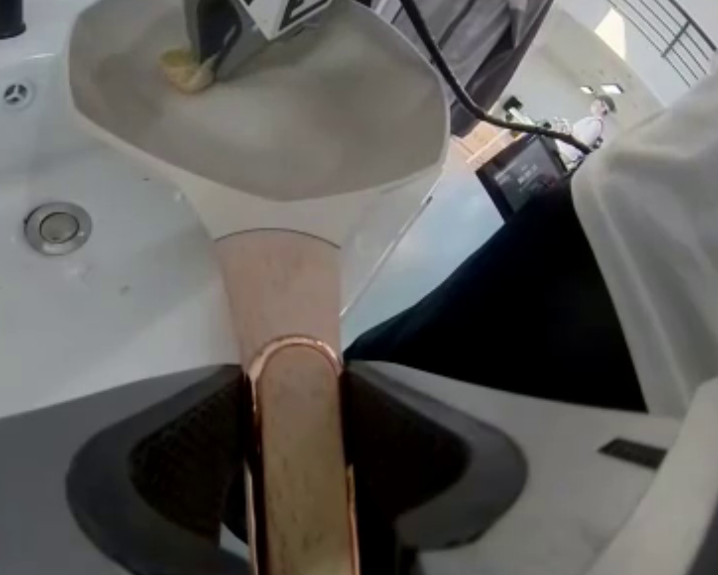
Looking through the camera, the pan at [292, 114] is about 256 mm away.
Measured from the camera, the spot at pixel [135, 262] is 188 mm away.
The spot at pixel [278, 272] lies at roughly 109 mm from the camera.
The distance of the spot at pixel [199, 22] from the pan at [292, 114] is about 127 mm.
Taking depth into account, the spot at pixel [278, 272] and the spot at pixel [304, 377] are 39 mm apart.
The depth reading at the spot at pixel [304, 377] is 96 mm.
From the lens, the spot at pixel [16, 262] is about 134 mm away.
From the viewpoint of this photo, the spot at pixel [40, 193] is 155 mm away.
